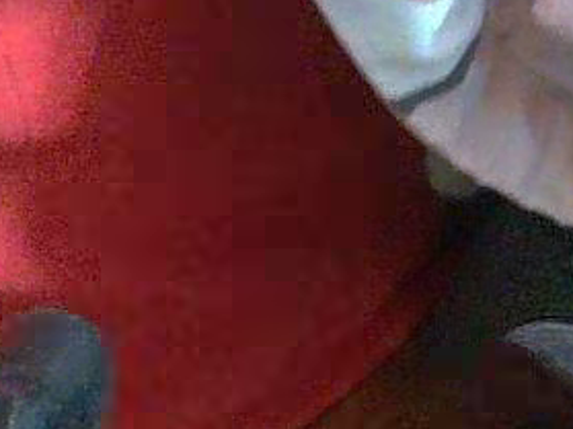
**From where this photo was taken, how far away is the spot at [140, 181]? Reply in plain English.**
Looks like 31.0 cm.

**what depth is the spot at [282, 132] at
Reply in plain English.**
About 35.1 cm.

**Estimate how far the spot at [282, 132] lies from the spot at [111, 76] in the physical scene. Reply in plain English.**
I get 9.9 cm.

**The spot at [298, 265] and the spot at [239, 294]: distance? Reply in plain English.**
About 3.8 cm.

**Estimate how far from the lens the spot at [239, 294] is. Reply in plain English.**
The spot at [239, 294] sits about 41.3 cm away.

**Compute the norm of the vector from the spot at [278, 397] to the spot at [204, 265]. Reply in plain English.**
Straight line: 16.7 cm.

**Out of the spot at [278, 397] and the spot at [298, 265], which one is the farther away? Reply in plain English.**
I think the spot at [278, 397].

